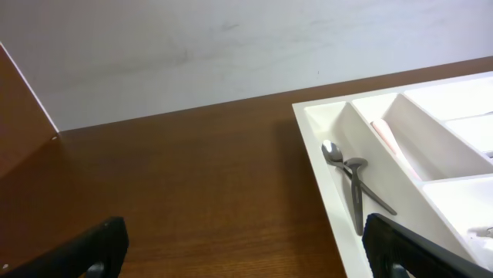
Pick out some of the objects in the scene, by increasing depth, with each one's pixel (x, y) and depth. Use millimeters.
white plastic drawer organizer: [427, 147]; 337 mm
metal spoon: [354, 164]; 350 mm
metal spoon: [333, 155]; 375 mm
white plastic utensil: [381, 127]; 405 mm

